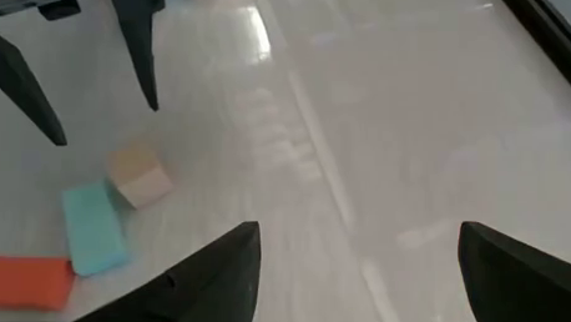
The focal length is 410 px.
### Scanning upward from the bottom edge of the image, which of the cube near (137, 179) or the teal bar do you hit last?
The cube

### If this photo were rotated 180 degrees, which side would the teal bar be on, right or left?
Right

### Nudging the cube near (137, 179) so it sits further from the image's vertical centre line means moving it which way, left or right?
Left

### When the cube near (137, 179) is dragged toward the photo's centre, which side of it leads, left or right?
Right

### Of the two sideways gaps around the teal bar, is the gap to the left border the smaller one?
Yes

